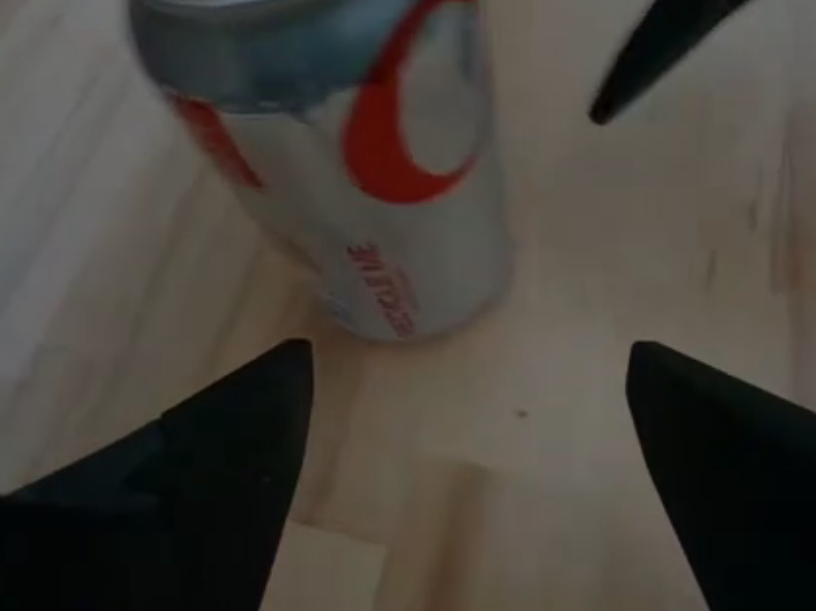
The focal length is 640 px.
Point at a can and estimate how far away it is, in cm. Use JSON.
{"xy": [325, 120], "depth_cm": 10.7}
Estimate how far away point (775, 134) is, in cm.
20.5
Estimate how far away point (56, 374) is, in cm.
21.2
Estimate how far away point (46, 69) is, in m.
0.297
